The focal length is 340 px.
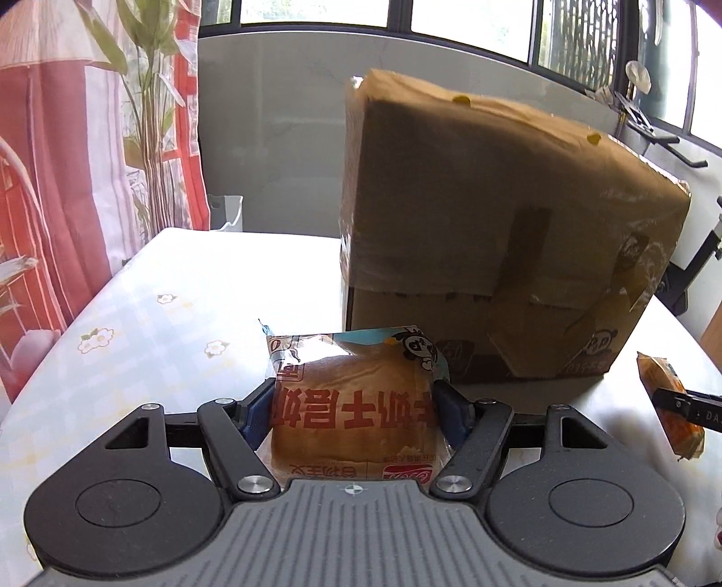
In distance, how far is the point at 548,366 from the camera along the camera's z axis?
270 mm

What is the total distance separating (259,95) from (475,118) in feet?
4.408

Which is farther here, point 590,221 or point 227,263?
point 227,263

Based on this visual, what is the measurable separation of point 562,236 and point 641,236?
89 millimetres

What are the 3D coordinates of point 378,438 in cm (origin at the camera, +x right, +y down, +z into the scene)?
(0.9, 4.7, 11.3)

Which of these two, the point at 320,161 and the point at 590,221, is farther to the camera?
the point at 320,161

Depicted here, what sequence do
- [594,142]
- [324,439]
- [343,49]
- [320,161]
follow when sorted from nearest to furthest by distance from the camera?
[324,439]
[594,142]
[343,49]
[320,161]

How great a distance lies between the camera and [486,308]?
230 millimetres

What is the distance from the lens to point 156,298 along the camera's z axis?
0.348m

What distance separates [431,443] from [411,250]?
123 millimetres

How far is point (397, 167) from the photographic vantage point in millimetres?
172

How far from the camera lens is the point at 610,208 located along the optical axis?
17.8cm

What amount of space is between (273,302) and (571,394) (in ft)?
1.073

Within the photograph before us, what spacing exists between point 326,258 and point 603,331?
1.151 ft

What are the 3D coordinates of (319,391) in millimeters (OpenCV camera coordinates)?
(-13, 32, 123)

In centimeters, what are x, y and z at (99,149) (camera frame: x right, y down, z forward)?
(-36.2, -22.1, 33.9)

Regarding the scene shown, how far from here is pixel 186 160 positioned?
62.0cm

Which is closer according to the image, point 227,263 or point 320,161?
point 227,263

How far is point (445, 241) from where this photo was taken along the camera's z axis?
200mm

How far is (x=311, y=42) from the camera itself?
1052mm

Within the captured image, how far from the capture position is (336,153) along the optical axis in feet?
4.471

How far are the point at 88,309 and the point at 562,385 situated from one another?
0.539 meters

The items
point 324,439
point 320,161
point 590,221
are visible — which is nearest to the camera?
point 324,439
